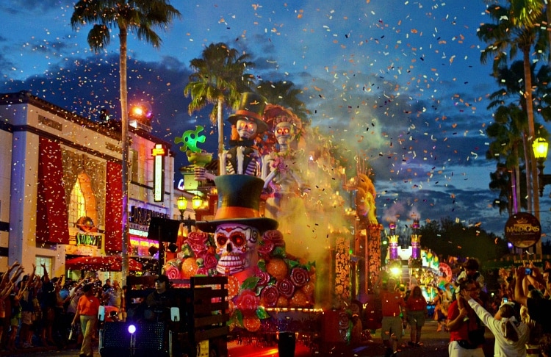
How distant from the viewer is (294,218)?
21.4m

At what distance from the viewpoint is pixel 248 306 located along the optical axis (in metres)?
18.4

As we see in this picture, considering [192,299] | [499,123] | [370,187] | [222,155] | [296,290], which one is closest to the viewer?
[192,299]

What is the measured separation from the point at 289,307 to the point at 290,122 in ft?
21.9

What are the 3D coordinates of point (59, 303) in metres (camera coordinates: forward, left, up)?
(19.64, 6.19, -3.58)

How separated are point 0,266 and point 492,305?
21.0 metres

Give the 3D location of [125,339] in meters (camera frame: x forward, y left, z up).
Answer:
(11.11, 2.43, -2.61)

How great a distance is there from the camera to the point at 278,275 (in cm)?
1867

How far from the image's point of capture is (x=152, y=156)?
44.6m

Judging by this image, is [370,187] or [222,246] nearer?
[222,246]

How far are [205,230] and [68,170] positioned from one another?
1600cm

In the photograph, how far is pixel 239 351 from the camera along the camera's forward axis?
18.7 meters

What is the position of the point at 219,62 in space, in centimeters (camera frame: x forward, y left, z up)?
(3741, 306, 634)

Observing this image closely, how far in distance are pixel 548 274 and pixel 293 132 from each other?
1290 centimetres

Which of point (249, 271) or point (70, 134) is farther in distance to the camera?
point (70, 134)

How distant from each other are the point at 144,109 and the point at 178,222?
32683 millimetres

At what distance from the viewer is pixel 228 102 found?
125ft

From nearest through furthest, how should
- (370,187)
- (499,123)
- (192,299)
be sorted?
(192,299), (370,187), (499,123)

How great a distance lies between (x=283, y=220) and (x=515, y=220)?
7.10 m

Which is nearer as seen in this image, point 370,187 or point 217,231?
point 217,231

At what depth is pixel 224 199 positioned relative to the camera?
2028 centimetres

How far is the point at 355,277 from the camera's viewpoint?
26.7 meters

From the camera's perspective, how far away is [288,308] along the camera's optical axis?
18.3 m
